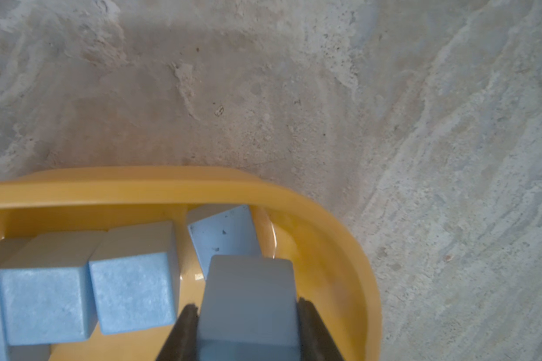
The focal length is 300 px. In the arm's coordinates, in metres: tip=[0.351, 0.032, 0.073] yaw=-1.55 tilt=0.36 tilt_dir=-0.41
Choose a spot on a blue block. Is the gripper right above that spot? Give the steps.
Blue block: pixel (246, 296)
Where the gripper would land: (247, 314)
Error right in the image ≈ -0.002 m
Error up in the image ≈ 0.010 m
Image right, in the arm's axes = (cos(yaw), sin(yaw)) = (cos(-1.55), sin(-1.55)) = (0.021, -1.000)
Image up, in the arm's axes = (-sin(yaw), cos(yaw)) = (1.000, 0.021)
Move = error right * image right + error up * image up = -0.002 * (0.021, -1.000) + 0.010 * (1.000, 0.021) = (0.010, 0.002) m
New position = tip + move = (0.351, 0.032) + (0.010, 0.002) = (0.361, 0.034) m
Length of the move = sqrt(0.010^2 + 0.002^2) = 0.010 m
Lined up (within 0.02 m)? 0.010 < 0.02, so yes
